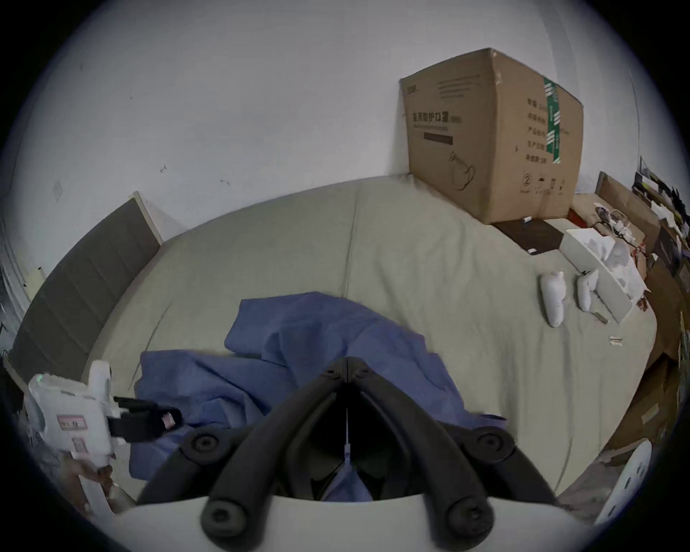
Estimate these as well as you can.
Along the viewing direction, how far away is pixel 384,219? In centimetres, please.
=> Approximately 54.4 centimetres
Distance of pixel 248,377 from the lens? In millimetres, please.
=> Approximately 246 millimetres
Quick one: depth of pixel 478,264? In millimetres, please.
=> Approximately 355 millimetres
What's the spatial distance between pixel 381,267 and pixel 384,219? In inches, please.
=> Approximately 8.2 inches
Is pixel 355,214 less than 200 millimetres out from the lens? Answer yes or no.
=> No
